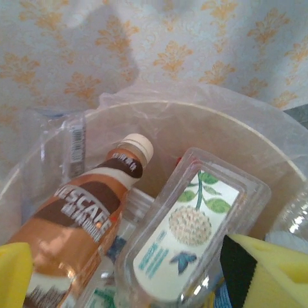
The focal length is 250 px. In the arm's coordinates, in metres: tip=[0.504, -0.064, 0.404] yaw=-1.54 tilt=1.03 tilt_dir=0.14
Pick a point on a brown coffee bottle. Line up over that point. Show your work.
Brown coffee bottle: pixel (80, 221)
Spot straight below the gripper: (146, 271)
Gap right in the image ≈ -0.037 m
Gap up in the image ≈ 0.027 m
Image right, in the arm's axes = (cos(yaw), sin(yaw)) = (cos(-1.54), sin(-1.54)) = (0.031, -1.000)
Image up, in the arm's axes = (-sin(yaw), cos(yaw)) = (1.000, 0.031)
Move = gap right × image right + gap up × image up = -0.037 × (0.031, -1.000) + 0.027 × (1.000, 0.031) = (0.026, 0.038) m
Goal = tip + move = (0.504, -0.064) + (0.026, 0.038) = (0.530, -0.026) m
Length of the move = √(0.026² + 0.038²) = 0.046 m
Lined up before moving (within 0.02 m)? 0.046 ≥ 0.02, so no
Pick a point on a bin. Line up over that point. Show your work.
Bin: pixel (222, 138)
Spot straight below the gripper: (146, 271)
Gap right in the image ≈ 0.071 m
Gap up in the image ≈ 0.114 m
Image right, in the arm's axes = (cos(yaw), sin(yaw)) = (cos(-1.54), sin(-1.54)) = (0.031, -1.000)
Image up, in the arm's axes = (-sin(yaw), cos(yaw)) = (1.000, 0.031)
Move = gap right × image right + gap up × image up = 0.071 × (0.031, -1.000) + 0.114 × (1.000, 0.031) = (0.116, -0.067) m
Goal = tip + move = (0.504, -0.064) + (0.116, -0.067) = (0.620, -0.131) m
Length of the move = √(0.116² + (-0.067)²) = 0.134 m
Lined up before moving (within 0.02 m)? 0.134 ≥ 0.02, so no
